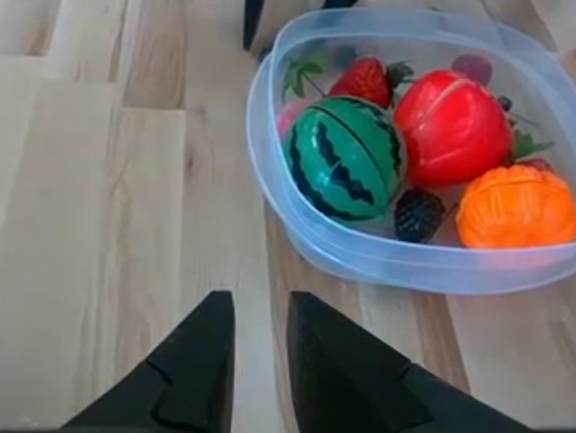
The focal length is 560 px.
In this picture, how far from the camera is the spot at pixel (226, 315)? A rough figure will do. 4 in.
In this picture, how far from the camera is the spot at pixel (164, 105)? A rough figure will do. 13 in.
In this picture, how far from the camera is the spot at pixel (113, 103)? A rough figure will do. 13 in.
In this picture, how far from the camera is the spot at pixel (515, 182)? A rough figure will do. 10 in.
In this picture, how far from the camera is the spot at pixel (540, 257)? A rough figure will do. 10 in.
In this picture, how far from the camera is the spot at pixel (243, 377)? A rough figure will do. 10 in.
